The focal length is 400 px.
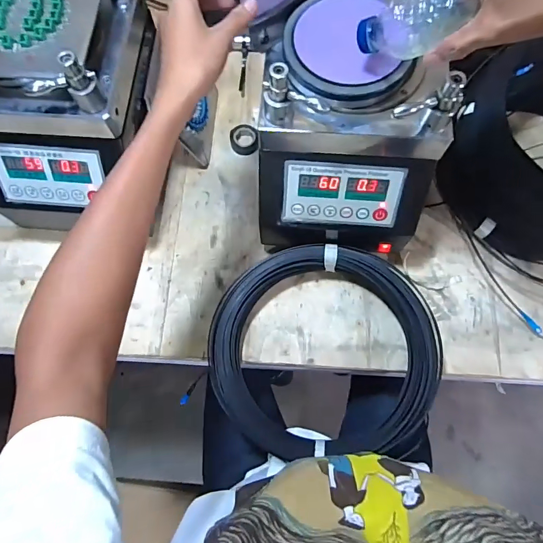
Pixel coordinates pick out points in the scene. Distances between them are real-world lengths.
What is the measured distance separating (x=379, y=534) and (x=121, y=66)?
571mm

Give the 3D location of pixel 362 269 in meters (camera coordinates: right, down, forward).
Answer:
(0.136, -0.003, 0.595)

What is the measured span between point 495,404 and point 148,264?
4.148 feet

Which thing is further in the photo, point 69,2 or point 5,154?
point 5,154

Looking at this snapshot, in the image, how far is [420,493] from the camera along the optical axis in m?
0.30

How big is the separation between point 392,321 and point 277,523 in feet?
1.31

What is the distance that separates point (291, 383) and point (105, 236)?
106.0cm

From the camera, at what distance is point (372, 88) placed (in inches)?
16.79

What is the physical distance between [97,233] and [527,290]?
0.63m

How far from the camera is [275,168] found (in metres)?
0.51

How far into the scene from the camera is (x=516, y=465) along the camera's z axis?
130.2cm

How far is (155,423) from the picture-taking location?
127.0 centimetres

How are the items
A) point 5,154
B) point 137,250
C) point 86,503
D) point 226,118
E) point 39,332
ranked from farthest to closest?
point 226,118
point 5,154
point 137,250
point 39,332
point 86,503

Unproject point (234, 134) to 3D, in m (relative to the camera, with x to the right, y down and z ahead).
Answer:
(-0.066, -0.244, 0.704)

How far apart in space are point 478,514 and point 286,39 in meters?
0.48

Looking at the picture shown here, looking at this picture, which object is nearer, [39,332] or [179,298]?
[39,332]

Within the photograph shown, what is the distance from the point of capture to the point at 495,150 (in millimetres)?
560

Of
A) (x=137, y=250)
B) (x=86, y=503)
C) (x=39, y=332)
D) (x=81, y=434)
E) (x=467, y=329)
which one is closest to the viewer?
(x=86, y=503)

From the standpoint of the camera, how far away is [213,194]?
27.44 inches

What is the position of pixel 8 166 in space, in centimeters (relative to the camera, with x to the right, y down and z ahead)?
(-35.7, -14.2, 53.6)

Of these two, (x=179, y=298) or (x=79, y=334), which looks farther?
(x=179, y=298)

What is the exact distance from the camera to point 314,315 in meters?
0.63

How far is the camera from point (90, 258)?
0.32 metres
